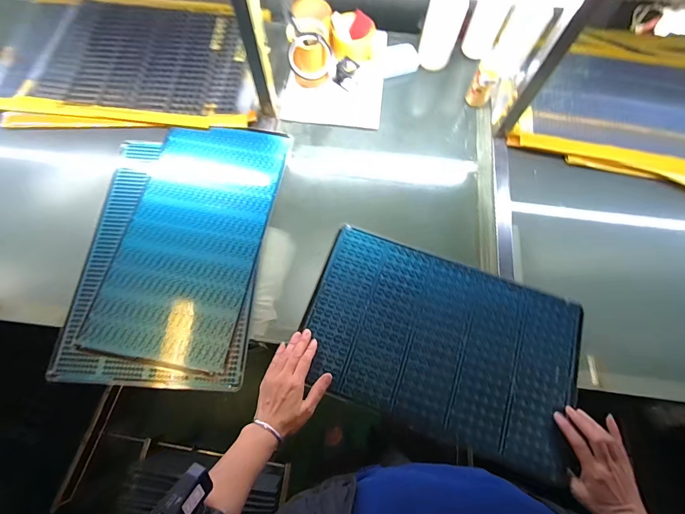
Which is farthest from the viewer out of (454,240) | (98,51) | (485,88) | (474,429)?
(98,51)

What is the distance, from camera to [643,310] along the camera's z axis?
2.333 ft

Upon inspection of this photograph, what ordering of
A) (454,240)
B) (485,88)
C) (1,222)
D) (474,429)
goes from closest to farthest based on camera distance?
1. (474,429)
2. (454,240)
3. (485,88)
4. (1,222)

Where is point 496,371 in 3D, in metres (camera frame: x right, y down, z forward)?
(0.264, 0.196, 0.557)

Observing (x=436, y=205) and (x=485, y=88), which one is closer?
(x=436, y=205)

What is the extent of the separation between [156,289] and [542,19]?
0.941 meters

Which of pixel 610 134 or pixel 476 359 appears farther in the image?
pixel 610 134

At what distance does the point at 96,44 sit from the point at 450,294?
1006 mm

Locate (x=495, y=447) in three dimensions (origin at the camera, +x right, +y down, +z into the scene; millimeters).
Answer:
(241, 301, 515)

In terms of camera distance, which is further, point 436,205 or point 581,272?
point 581,272

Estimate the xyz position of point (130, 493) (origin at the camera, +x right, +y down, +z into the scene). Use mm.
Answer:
(-591, 658, 906)

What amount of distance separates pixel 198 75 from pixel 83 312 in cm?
57.0

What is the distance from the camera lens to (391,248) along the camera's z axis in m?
0.625

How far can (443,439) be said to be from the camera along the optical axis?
20.36 inches

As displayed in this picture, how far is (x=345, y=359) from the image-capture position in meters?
0.557

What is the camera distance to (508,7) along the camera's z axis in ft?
2.309

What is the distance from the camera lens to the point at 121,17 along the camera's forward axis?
0.823m

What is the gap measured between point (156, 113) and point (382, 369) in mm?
713

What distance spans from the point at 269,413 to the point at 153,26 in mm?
950

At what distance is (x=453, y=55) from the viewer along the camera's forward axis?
2.734ft

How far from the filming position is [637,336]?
29.23 inches

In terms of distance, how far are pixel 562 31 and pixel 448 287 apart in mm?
454

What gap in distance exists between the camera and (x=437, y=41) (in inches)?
29.41
